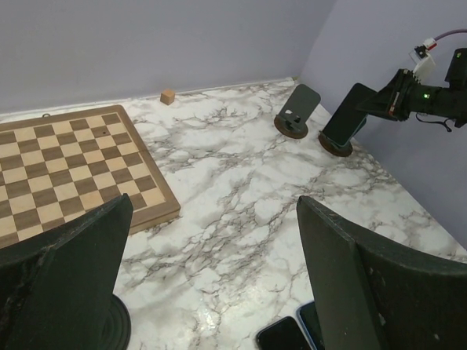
| fingertip plane to the blue phone at 307,312 | 49 mm |
| the blue phone at 307,312 left-right relation to gripper | right |
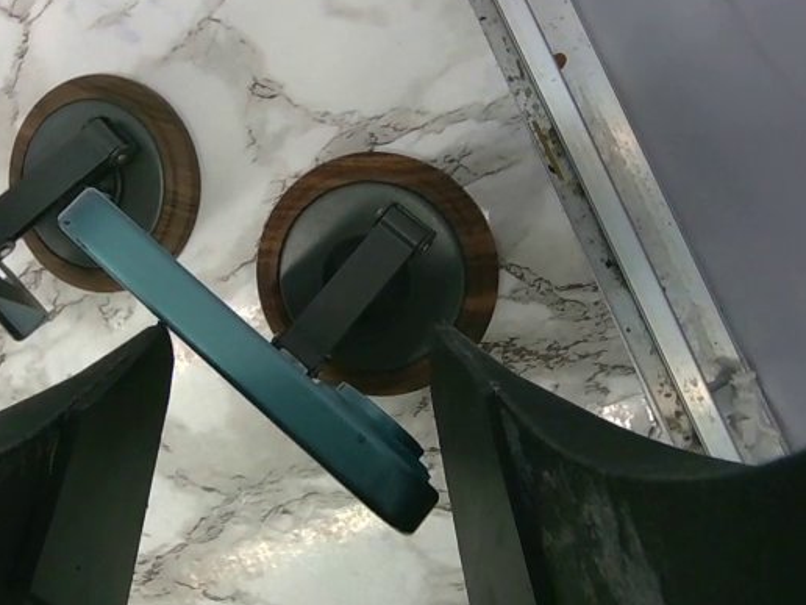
| fingertip plane to the round wood-rimmed stand at 447,285 | 55 mm |
| the round wood-rimmed stand at 447,285 left-right relation to gripper | right |
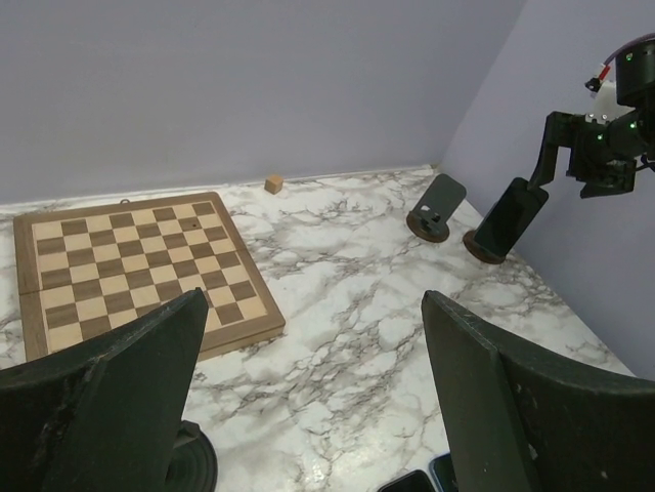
| fingertip plane to the phone at 442,470 | 23 mm |
| the phone at 442,470 left-right relation to gripper | right |
